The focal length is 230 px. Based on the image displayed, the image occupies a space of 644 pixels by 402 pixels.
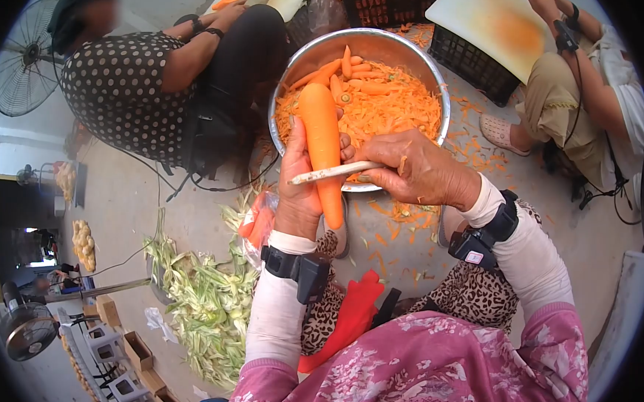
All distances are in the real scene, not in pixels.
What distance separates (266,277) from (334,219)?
4.79 inches

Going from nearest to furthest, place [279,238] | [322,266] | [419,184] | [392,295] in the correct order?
1. [419,184]
2. [322,266]
3. [279,238]
4. [392,295]

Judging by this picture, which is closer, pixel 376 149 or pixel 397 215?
pixel 376 149

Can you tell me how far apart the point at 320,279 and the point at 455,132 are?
0.678m

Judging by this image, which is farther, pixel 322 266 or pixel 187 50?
pixel 187 50

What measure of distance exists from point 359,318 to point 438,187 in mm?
311

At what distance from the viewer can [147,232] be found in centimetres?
105.0

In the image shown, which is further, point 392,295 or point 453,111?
point 453,111

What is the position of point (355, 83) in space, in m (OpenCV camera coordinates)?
(0.119, -0.406, 0.703)

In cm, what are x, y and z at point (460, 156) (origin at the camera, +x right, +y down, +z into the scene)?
(46.0, -14.8, 64.6)

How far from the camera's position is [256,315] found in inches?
11.09

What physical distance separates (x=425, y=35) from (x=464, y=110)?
0.355 m

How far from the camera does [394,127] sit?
1.748 ft

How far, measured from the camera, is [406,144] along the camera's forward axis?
0.201 m

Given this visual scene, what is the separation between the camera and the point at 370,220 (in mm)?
727

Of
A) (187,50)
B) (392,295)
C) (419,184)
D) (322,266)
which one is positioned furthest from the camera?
(392,295)

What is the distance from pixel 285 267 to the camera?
0.279 metres

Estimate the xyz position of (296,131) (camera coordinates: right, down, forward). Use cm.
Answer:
(-3.0, -8.1, 25.8)

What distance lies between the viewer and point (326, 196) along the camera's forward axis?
0.892ft

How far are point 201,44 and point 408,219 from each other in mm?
775

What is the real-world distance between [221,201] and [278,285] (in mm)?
697

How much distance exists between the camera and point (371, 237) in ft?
2.367

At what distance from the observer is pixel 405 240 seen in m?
0.693
